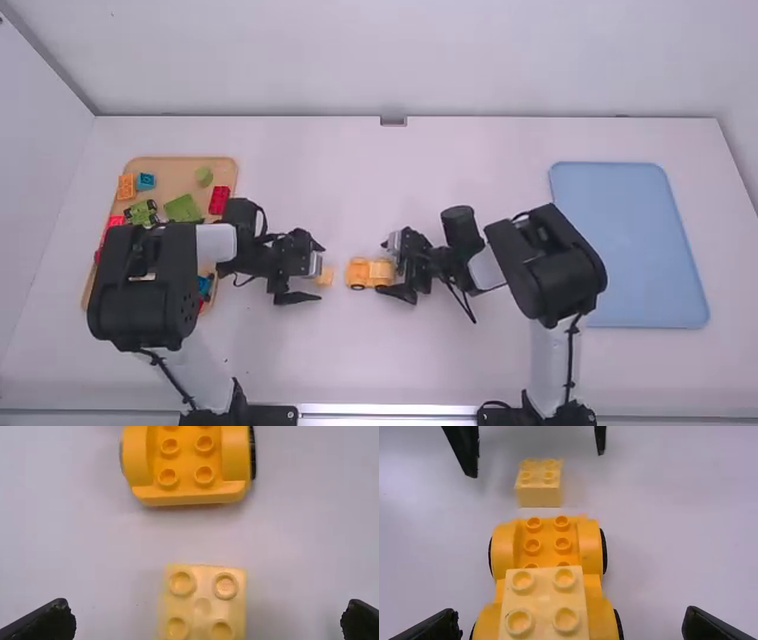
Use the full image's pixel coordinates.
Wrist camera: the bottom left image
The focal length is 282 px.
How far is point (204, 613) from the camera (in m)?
0.10
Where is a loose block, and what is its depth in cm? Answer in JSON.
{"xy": [202, 627], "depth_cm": 10.1}
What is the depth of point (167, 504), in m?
0.13
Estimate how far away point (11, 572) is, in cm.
14.1
